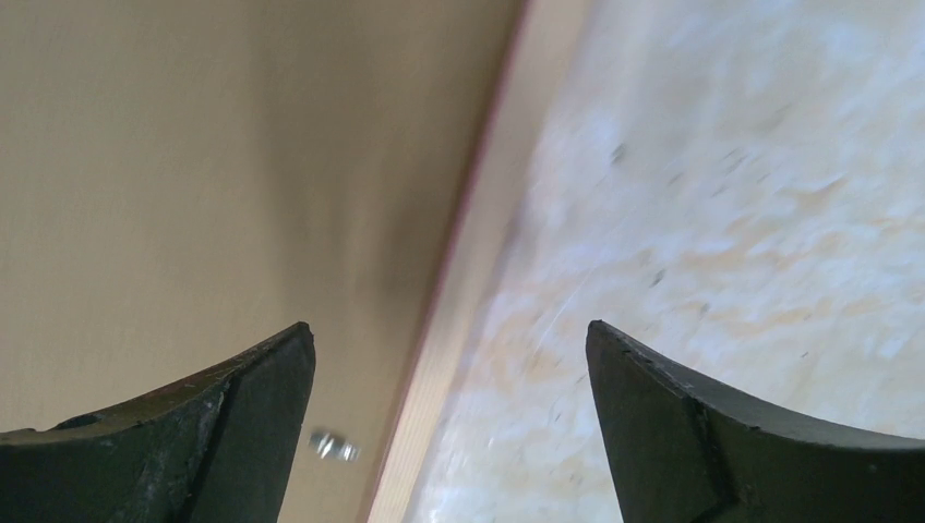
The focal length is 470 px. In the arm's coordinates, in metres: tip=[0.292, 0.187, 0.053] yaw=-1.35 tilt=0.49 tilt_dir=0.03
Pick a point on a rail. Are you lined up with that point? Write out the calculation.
Rail: pixel (481, 251)
Where the gripper would land: (441, 280)
Offset right in the picture ≈ 0.015 m
Offset up in the picture ≈ 0.012 m
Picture right, in the arm's axes = (cos(yaw), sin(yaw)) = (cos(-1.35), sin(-1.35)) = (0.219, -0.976)
Picture up, in the arm's axes = (-sin(yaw), cos(yaw)) = (0.976, 0.219)
Move = offset right * picture right + offset up * picture up = 0.015 * (0.219, -0.976) + 0.012 * (0.976, 0.219) = (0.015, -0.012) m
Target = tip + move = (0.292, 0.187) + (0.015, -0.012) = (0.307, 0.175) m
Length of the move = sqrt(0.015^2 + (-0.012)^2) = 0.019 m
Lined up (within 0.02 m)? 0.019 < 0.02, so yes
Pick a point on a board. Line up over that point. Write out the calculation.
Board: pixel (218, 163)
Where the gripper would land: (441, 280)
Offset right in the picture ≈ -0.076 m
Offset up in the picture ≈ 0.047 m
Picture right, in the arm's axes = (cos(yaw), sin(yaw)) = (cos(-1.35), sin(-1.35)) = (0.219, -0.976)
Picture up, in the arm's axes = (-sin(yaw), cos(yaw)) = (0.976, 0.219)
Move = offset right * picture right + offset up * picture up = -0.076 * (0.219, -0.976) + 0.047 * (0.976, 0.219) = (0.029, 0.084) m
Target = tip + move = (0.292, 0.187) + (0.029, 0.084) = (0.321, 0.271) m
Length of the move = sqrt(0.029^2 + 0.084^2) = 0.089 m
Already lined up (within 0.02 m)? 0.089 >= 0.02, so no
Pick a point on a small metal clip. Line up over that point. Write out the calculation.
Small metal clip: pixel (334, 445)
Where the gripper would land: (441, 280)
Offset right in the picture ≈ -0.050 m
Offset up in the picture ≈ -0.082 m
Picture right, in the arm's axes = (cos(yaw), sin(yaw)) = (cos(-1.35), sin(-1.35)) = (0.219, -0.976)
Picture up, in the arm's axes = (-sin(yaw), cos(yaw)) = (0.976, 0.219)
Move = offset right * picture right + offset up * picture up = -0.050 * (0.219, -0.976) + (-0.082) * (0.976, 0.219) = (-0.091, 0.031) m
Target = tip + move = (0.292, 0.187) + (-0.091, 0.031) = (0.201, 0.218) m
Length of the move = sqrt((-0.091)^2 + 0.031^2) = 0.096 m
Already lined up (within 0.02 m)? 0.096 >= 0.02, so no
